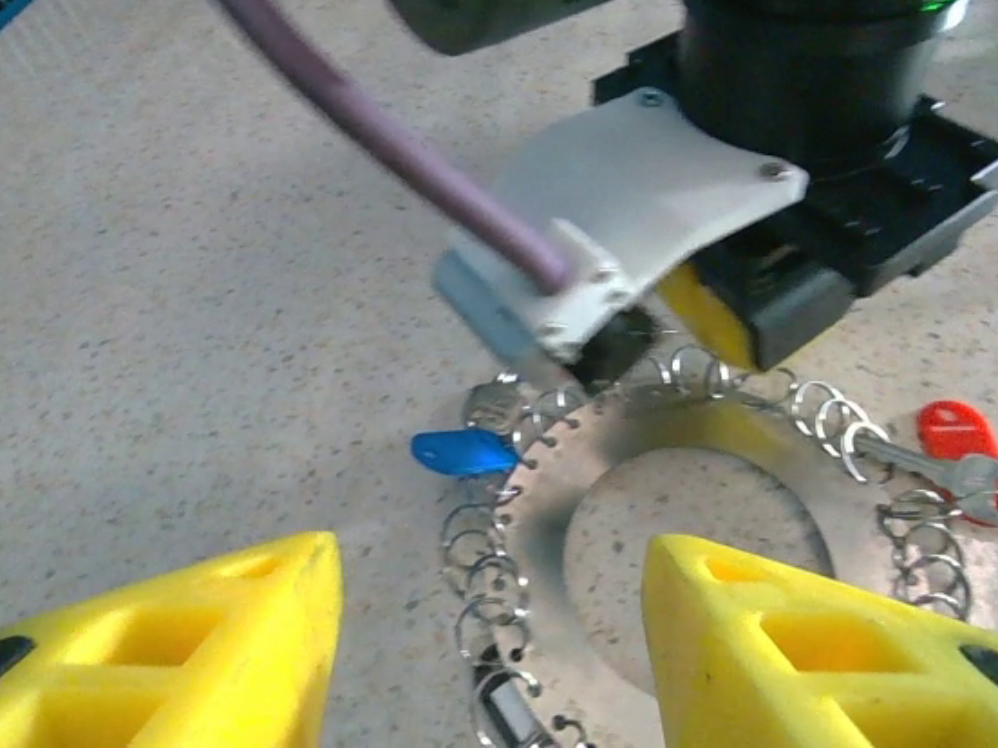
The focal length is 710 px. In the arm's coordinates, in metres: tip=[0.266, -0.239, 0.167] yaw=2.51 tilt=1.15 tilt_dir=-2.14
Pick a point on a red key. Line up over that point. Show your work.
Red key: at (953, 430)
Spot straight below the gripper: (561, 737)
Gap right in the image ≈ 0.146 m
Gap up in the image ≈ 0.093 m
Image right, in the arm's axes = (cos(yaw), sin(yaw)) = (cos(2.51), sin(2.51)) = (-0.807, 0.590)
Image up, in the arm's axes = (-sin(yaw), cos(yaw)) = (-0.590, -0.807)
Move = gap right × image right + gap up × image up = 0.146 × (-0.807, 0.590) + 0.093 × (-0.590, -0.807) = (-0.173, 0.011) m
Goal = tip + move = (0.266, -0.239) + (-0.173, 0.011) = (0.093, -0.228) m
Distance to move = √((-0.173)² + 0.011²) = 0.173 m
Lined up before the move (within 0.02 m)? 0.173 ≥ 0.02, so no
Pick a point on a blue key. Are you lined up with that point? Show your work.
Blue key: at (467, 450)
Spot straight below the gripper: (561, 737)
Gap right in the image ≈ -0.028 m
Gap up in the image ≈ 0.089 m
Image right, in the arm's axes = (cos(yaw), sin(yaw)) = (cos(2.51), sin(2.51)) = (-0.807, 0.590)
Image up, in the arm's axes = (-sin(yaw), cos(yaw)) = (-0.590, -0.807)
Move = gap right × image right + gap up × image up = -0.028 × (-0.807, 0.590) + 0.089 × (-0.590, -0.807) = (-0.030, -0.088) m
Goal = tip + move = (0.266, -0.239) + (-0.030, -0.088) = (0.236, -0.327) m
Distance to move = √((-0.030)² + (-0.088)²) = 0.093 m
Lined up (within 0.02 m)? 0.093 ≥ 0.02, so no
